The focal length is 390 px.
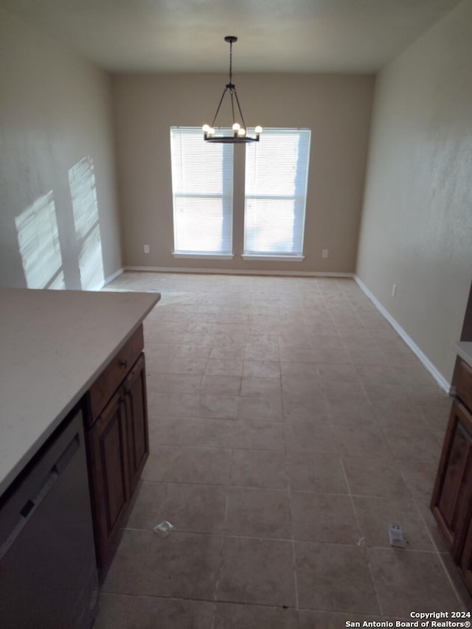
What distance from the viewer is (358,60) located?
4.45 metres

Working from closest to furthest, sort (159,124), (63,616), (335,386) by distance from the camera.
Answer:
(63,616), (335,386), (159,124)

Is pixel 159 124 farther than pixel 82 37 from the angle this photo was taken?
Yes

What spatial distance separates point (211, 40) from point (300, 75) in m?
1.78

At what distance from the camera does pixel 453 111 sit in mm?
2953

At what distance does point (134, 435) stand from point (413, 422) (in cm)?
178

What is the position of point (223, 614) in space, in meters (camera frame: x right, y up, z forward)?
(-0.04, -1.07, 1.41)

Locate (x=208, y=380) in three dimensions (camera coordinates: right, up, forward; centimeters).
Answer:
(-21, -50, 302)

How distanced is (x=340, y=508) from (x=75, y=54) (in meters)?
4.91

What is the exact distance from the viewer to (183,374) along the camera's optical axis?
3092 mm

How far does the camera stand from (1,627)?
2.63 ft

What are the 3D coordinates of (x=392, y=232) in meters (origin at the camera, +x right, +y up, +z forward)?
(1.69, 0.88, 4.26)

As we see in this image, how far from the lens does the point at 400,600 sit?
1468mm

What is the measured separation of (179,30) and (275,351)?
3.01m

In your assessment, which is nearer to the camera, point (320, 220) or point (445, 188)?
point (445, 188)

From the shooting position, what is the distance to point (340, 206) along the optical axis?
564 cm

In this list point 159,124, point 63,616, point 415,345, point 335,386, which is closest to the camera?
point 63,616

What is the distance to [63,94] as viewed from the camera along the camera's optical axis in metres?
4.02

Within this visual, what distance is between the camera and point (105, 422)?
4.53 ft

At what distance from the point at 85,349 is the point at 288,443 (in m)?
1.43

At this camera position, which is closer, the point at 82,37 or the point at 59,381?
the point at 59,381

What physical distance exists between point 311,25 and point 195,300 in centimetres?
296

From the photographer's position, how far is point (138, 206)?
5.84 m
